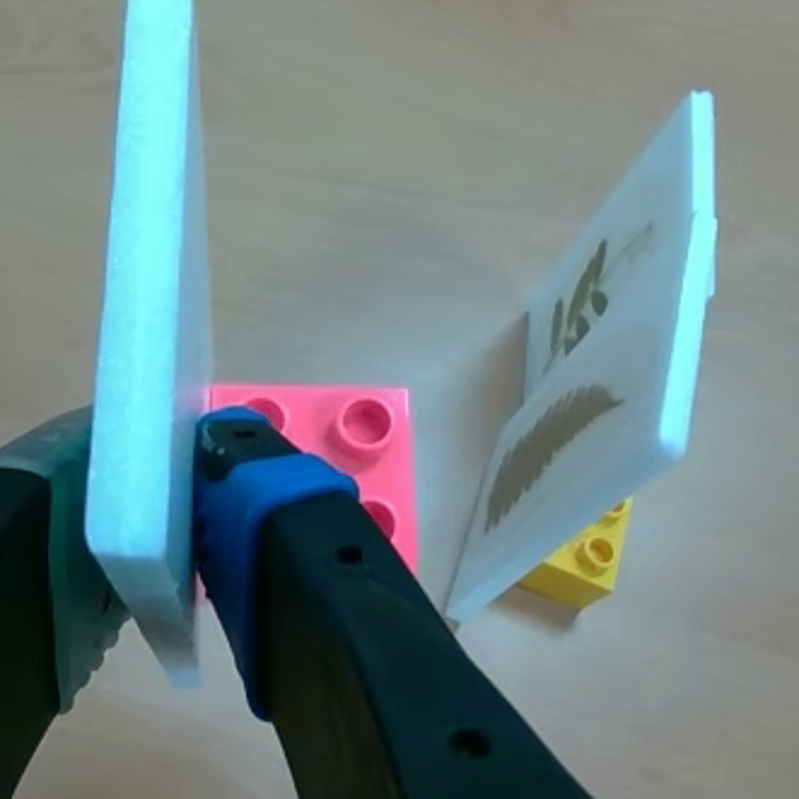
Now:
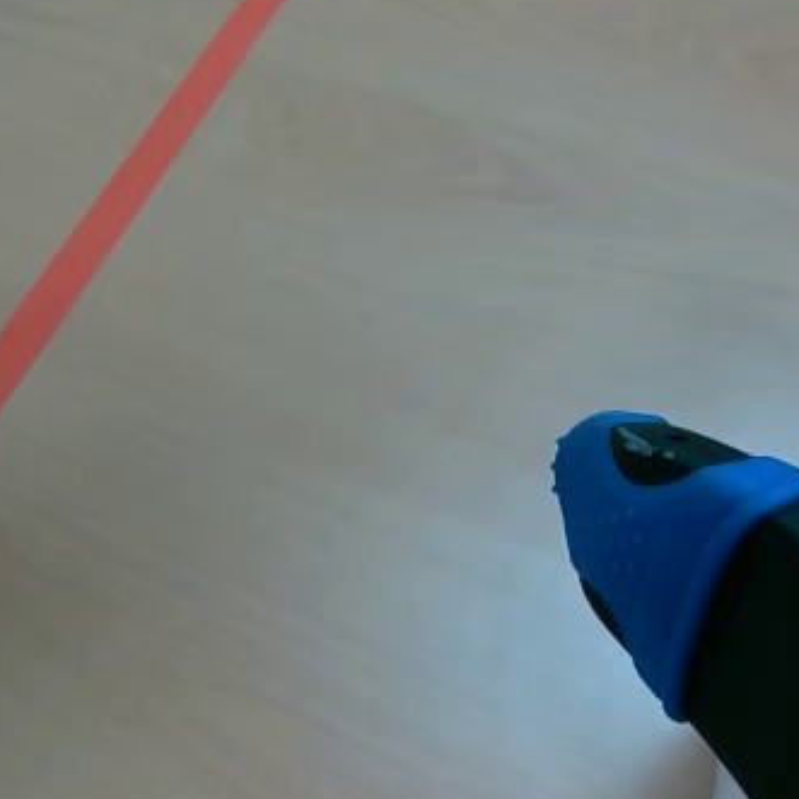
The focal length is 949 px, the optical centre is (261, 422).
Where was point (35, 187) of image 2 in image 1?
out of view
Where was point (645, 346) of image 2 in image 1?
[291, 249]
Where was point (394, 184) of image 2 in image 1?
[16, 80]
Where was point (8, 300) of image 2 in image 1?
out of view
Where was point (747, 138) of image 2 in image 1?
[383, 35]
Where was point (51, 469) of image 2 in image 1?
out of view
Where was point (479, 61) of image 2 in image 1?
out of view
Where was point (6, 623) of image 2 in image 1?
out of view
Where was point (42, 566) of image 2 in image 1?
out of view
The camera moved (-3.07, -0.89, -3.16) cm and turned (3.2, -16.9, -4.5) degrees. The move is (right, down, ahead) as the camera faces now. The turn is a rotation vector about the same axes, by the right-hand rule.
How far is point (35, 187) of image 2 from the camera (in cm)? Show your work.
Match in image 1: out of view, so can't triangulate
Depth by eye ≈ 40.9 cm
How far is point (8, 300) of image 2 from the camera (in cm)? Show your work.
Match in image 1: out of view, so can't triangulate
Depth by eye ≈ 37.9 cm
